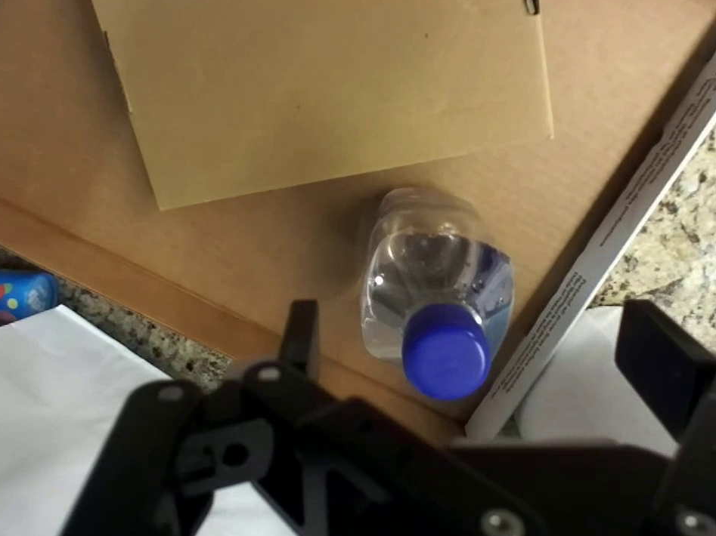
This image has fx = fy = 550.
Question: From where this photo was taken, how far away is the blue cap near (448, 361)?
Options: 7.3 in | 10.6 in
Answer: 7.3 in

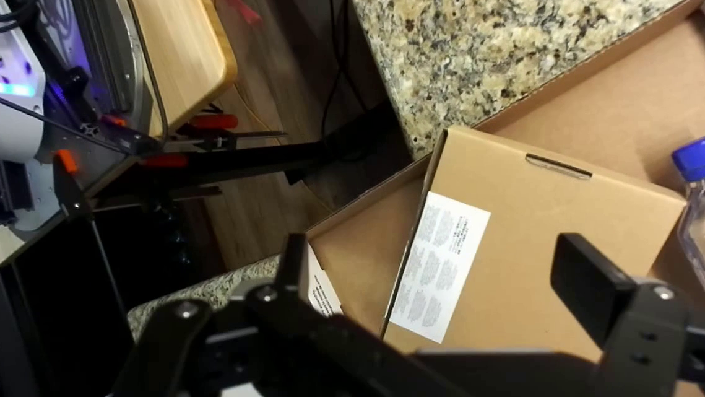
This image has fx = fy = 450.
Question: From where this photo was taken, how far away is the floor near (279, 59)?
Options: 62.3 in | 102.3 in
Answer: 62.3 in

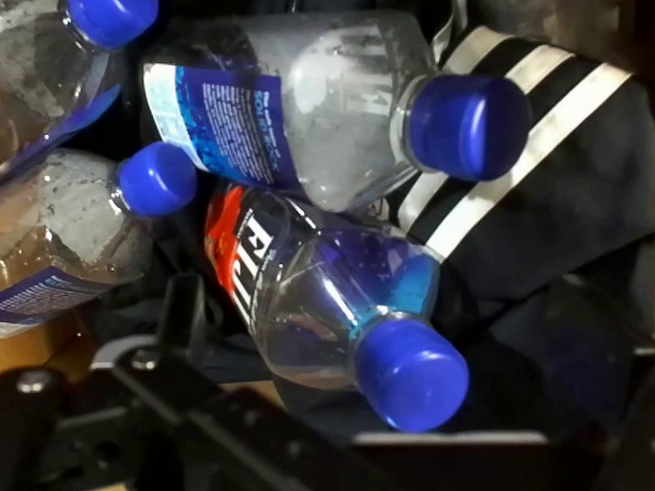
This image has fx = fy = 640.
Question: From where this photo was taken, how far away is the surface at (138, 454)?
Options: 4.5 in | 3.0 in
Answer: 4.5 in

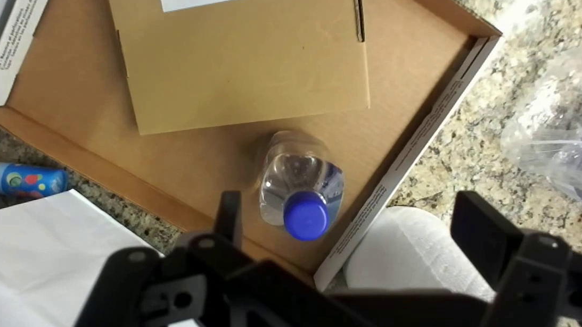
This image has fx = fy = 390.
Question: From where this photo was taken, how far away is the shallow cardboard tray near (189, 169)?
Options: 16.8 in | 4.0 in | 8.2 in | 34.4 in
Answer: 16.8 in

